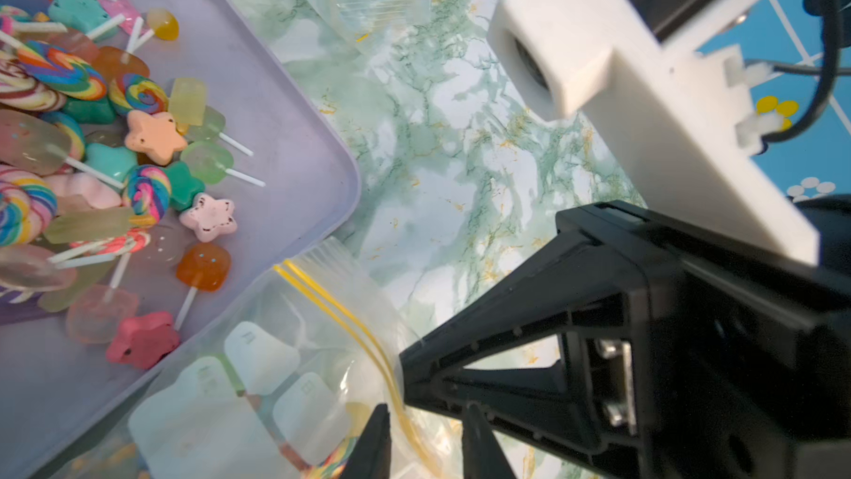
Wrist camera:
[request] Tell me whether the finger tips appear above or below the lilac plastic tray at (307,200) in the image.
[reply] below
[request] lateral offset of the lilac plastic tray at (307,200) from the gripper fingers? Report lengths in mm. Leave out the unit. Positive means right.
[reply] -72
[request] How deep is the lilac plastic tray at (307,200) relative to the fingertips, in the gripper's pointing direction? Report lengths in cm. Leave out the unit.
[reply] 12.8
